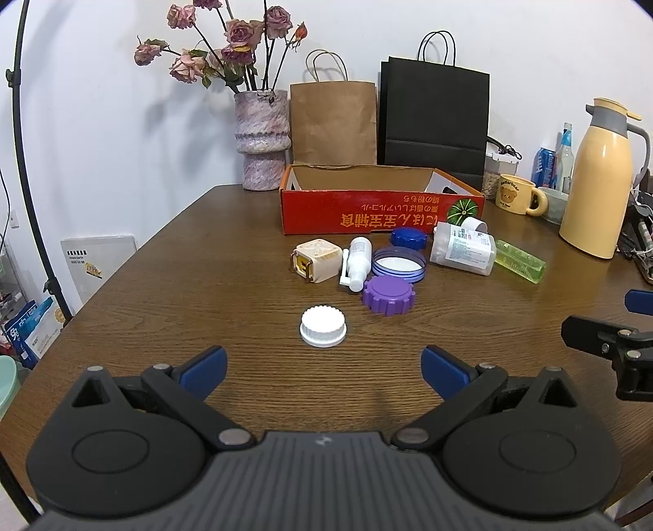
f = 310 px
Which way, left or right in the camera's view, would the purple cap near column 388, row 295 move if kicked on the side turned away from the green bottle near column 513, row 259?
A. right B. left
A. right
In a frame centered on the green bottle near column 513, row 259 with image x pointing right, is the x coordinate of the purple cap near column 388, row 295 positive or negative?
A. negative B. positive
A. negative
